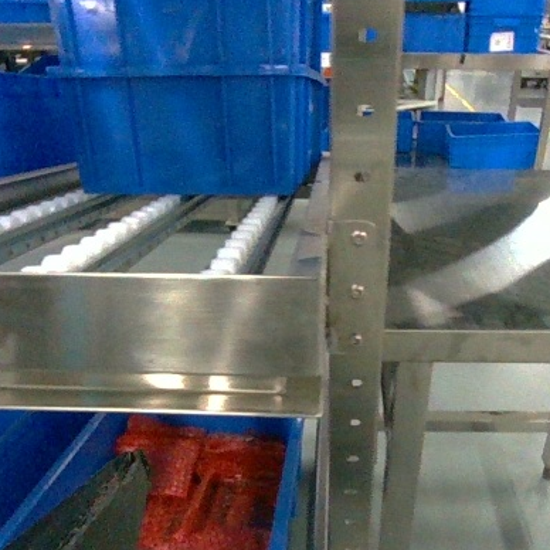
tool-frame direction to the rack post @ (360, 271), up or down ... down
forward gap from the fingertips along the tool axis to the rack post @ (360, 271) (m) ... 0.37
